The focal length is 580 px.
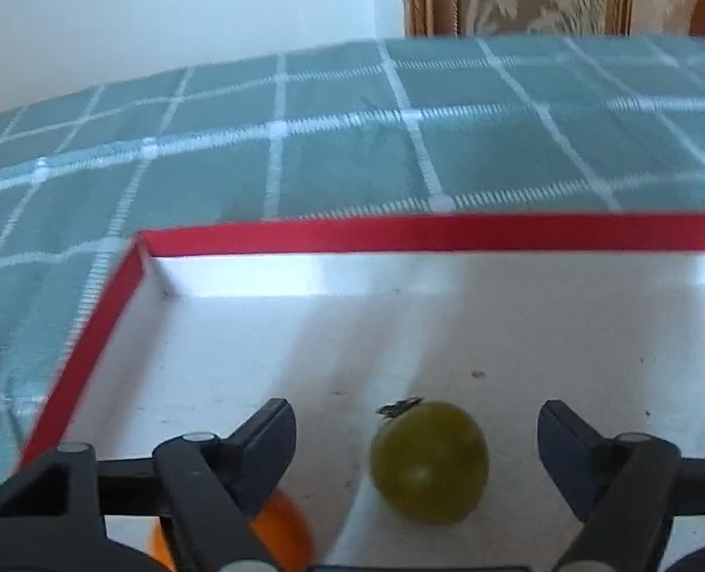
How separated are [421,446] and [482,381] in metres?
0.063

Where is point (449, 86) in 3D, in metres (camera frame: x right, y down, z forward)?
(0.071, -0.151, 0.414)

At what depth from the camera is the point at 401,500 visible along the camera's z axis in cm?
14.9

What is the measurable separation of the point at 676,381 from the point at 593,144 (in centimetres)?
19.4

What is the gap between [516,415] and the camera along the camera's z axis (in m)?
0.190

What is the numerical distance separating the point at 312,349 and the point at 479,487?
3.67 inches

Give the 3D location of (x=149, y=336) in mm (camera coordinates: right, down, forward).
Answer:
(-87, 21, 234)

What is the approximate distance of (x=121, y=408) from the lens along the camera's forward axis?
0.206 meters

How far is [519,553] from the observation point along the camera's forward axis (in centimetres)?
15.2

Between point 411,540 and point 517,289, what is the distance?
0.381 feet

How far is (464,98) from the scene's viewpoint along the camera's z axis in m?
0.397

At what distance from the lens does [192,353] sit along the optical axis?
22.8 centimetres

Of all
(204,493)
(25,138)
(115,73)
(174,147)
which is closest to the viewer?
(204,493)

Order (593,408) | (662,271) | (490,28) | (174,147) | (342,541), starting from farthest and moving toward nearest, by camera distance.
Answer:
(490,28) → (174,147) → (662,271) → (593,408) → (342,541)

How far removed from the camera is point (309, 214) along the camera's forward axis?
30.3 centimetres

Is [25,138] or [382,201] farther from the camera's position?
[25,138]

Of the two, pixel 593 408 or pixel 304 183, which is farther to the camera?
pixel 304 183

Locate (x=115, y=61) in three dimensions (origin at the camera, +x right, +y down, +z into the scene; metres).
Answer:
(-0.319, -0.289, 0.675)

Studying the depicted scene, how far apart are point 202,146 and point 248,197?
0.081 metres

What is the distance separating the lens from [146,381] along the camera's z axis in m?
0.219

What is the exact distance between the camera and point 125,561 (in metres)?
0.062

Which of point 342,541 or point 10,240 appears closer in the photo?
point 342,541
